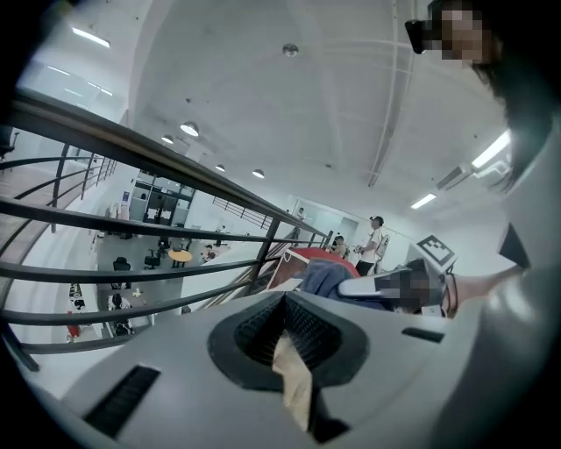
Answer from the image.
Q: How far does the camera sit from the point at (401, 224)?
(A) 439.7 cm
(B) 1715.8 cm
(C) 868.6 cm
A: (A) 439.7 cm
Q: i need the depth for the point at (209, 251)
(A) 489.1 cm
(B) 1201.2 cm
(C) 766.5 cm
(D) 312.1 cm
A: (A) 489.1 cm
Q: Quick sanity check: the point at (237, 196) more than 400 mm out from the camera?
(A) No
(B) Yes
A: (B) Yes
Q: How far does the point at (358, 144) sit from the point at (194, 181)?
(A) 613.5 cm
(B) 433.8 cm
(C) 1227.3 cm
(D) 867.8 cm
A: (B) 433.8 cm
